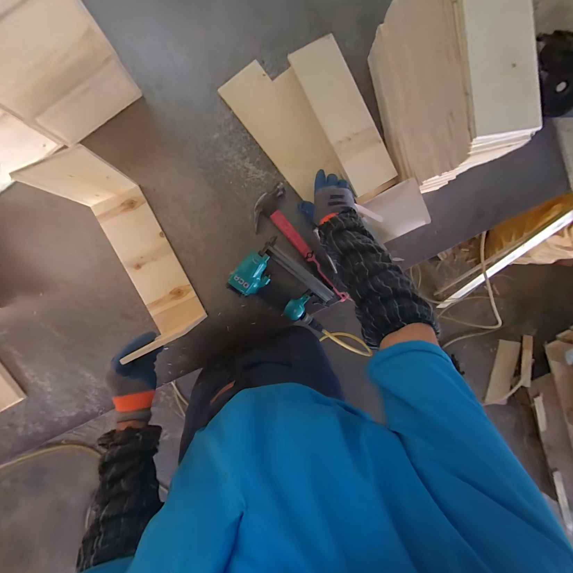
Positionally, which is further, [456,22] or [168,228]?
[168,228]

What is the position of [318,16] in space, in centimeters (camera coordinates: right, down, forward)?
(8.4, -71.0, 65.5)

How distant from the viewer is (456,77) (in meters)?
0.42

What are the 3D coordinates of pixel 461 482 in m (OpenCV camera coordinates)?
(0.135, 0.152, 0.193)

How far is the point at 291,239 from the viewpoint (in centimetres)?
62.0

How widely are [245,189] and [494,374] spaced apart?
6.701ft

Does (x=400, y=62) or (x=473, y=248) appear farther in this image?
(x=473, y=248)

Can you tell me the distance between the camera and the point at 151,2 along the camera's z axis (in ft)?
1.84

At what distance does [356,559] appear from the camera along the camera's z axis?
0.18 meters

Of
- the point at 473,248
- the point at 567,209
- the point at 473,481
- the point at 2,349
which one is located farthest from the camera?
the point at 473,248

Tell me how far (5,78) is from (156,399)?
57.38 inches

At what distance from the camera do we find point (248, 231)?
61.7cm

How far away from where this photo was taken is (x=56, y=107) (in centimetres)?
45.4

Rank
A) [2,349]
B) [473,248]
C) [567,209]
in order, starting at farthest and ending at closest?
[473,248] → [567,209] → [2,349]

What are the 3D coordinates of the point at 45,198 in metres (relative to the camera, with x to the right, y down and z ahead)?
(-0.531, -0.194, 0.549)

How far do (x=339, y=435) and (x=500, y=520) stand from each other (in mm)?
142

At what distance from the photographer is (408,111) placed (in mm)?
548

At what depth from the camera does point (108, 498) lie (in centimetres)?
37.4

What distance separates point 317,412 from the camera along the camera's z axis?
1.118ft

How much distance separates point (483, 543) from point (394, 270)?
1.137 feet

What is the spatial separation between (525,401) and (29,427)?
2.56 m

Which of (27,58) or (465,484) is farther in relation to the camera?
(27,58)

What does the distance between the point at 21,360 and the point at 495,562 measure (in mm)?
874
